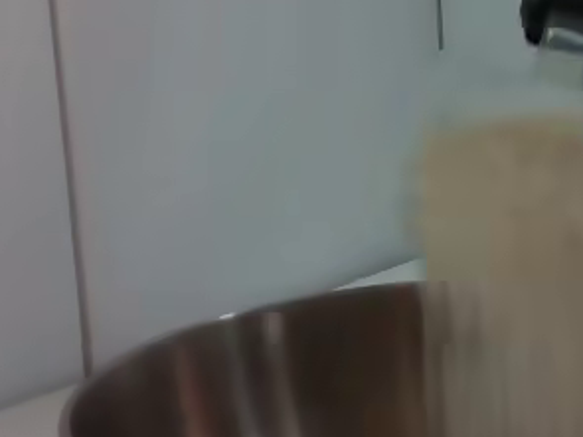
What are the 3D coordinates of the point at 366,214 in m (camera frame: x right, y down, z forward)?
(0.055, -0.003, 0.889)

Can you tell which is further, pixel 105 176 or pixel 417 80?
pixel 417 80

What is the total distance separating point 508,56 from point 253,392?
59.0 centimetres

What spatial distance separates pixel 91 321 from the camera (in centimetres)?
68.5

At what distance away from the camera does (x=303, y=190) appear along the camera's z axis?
0.825 m

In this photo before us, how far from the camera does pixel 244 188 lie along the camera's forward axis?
0.776 metres

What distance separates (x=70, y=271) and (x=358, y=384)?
28.3 centimetres

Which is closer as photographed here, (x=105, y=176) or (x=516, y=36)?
(x=105, y=176)

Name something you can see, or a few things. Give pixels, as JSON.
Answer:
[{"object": "rice", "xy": [536, 366]}, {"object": "cup", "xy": [530, 157]}]

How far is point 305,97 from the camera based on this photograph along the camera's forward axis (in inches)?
32.26

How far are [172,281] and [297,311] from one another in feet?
1.032

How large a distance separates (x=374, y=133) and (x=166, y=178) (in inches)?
8.58

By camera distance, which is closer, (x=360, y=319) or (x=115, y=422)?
(x=115, y=422)

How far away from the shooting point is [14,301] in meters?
0.643

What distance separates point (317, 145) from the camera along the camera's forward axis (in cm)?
83.4

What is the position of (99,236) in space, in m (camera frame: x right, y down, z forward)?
(-0.105, 0.010, 0.683)

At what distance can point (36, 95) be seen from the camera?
0.641 meters

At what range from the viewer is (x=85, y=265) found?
0.677 m
